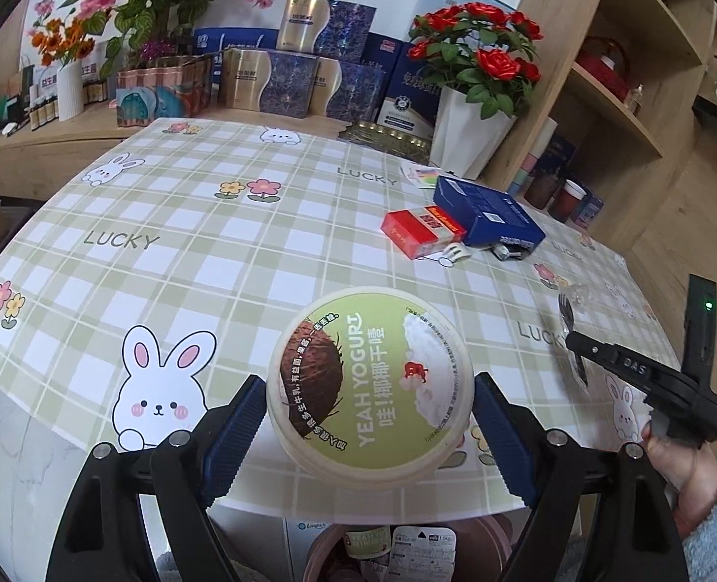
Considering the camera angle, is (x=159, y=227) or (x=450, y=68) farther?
(x=450, y=68)

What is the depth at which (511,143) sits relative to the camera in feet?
1.817

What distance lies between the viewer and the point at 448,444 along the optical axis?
0.096 metres

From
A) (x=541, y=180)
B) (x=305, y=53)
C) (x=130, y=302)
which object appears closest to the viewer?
(x=130, y=302)

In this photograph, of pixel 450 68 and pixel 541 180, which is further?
pixel 541 180

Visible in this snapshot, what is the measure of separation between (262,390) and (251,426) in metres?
0.017

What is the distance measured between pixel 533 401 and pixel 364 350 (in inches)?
8.25

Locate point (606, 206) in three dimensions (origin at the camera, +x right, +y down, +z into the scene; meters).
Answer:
(0.745, -0.259, 0.658)

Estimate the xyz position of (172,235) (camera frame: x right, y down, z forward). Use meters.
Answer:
(-0.179, -0.054, 0.249)

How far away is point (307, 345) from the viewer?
0.115m

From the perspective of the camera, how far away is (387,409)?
0.103 m

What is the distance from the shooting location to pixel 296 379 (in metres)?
0.107

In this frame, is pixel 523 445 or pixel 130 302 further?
pixel 130 302

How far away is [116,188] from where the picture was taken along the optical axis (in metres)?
0.273

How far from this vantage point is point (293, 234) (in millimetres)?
293

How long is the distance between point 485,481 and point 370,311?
160 mm

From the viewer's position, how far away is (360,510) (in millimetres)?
145

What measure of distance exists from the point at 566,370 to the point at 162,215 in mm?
465

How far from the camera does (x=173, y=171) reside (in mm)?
322

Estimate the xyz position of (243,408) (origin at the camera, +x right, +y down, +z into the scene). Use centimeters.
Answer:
(-3.7, 3.8, 8.8)

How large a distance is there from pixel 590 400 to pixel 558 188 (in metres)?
0.633

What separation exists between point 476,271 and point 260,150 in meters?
0.352

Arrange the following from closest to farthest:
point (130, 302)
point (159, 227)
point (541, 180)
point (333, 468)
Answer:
point (333, 468) < point (130, 302) < point (159, 227) < point (541, 180)
